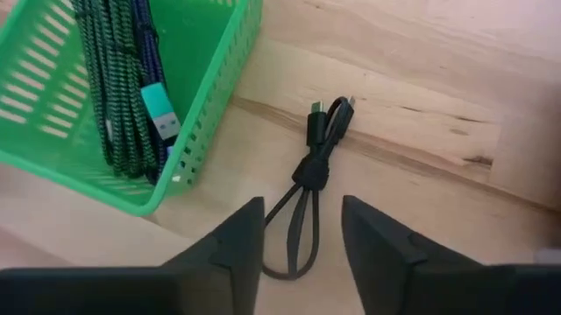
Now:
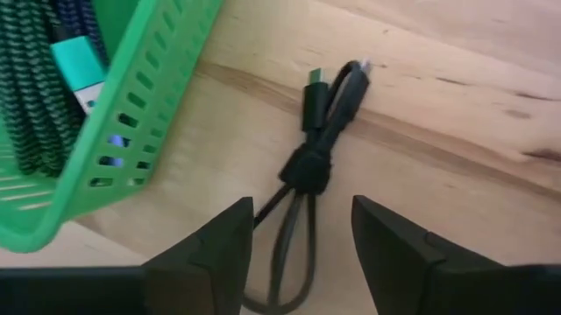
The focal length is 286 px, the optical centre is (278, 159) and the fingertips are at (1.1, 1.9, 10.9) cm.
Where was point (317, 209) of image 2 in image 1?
[319, 201]
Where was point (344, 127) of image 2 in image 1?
[337, 142]
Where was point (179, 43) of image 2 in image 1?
[222, 85]
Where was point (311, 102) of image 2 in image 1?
[313, 125]
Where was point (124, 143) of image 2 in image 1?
[189, 152]
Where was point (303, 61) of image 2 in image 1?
[306, 96]
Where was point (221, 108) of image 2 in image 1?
[246, 129]
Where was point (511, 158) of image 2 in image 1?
[456, 163]
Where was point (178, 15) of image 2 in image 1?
[224, 67]
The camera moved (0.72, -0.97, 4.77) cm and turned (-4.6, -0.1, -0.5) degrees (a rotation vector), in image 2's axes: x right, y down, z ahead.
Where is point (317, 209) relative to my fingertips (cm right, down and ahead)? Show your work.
Same point in image 1: (319, 201)
Lens distortion: small
Without the rotation = (319, 201) rotated by (4.6, 0.1, 0.5) degrees = (319, 178)
Shift in y = 178 - 209 = -31 px
Pixels from centre = 178 - 159 = 19 px
Depth = (focal length × move down - pixels from centre × move ahead) / shift = (286 × (-0.97) - 19 × 4.77) / (-31) = (-277.42 - 90.63) / (-31) = -368.05 / (-31) = 11.9 cm
Right of the camera = (x - centre x) × depth / focal length = (317 - 278) × 11.9 / 286 = 1.6 cm
Down from the camera = (y - centre y) × depth / focal length = (209 - 159) × 11.9 / 286 = 2.1 cm
Offset = (right, down, depth) - fingertips = (1.6, 2.1, 11.9) - (1.1, 1.9, 10.9) = (0.5, 0.2, 1.0) cm
Would the fingertips close on that exact spot? maybe
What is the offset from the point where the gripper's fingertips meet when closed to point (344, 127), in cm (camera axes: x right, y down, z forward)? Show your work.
Same point in image 1: (337, 142)
Lens distortion: small
Without the rotation = (337, 142) rotated by (4.6, 0.1, 0.5) degrees = (338, 119)
Shift in y = 119 - 127 = -8 px, too small to triangulate
Estimated depth ≈ 12.3 cm
Right of the camera = (x - centre x) × depth / focal length = (344 - 278) × 12.3 / 286 = 2.8 cm
Down from the camera = (y - centre y) × depth / focal length = (127 - 159) × 12.3 / 286 = -1.4 cm
Offset = (right, down, depth) - fingertips = (2.8, -1.4, 12.3) - (1.1, 1.9, 10.9) = (1.7, -3.3, 1.4) cm
Would the fingertips close on that exact spot? no
